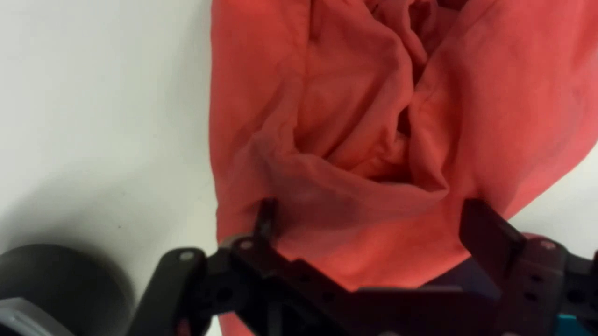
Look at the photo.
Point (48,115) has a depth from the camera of 0.22 meters.
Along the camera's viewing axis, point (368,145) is 0.16 meters out.
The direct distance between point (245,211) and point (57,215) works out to 0.17 meters.
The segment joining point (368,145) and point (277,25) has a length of 0.08 meters.
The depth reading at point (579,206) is 0.24 meters.
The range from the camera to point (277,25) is 0.18 meters.
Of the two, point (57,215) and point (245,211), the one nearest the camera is point (245,211).
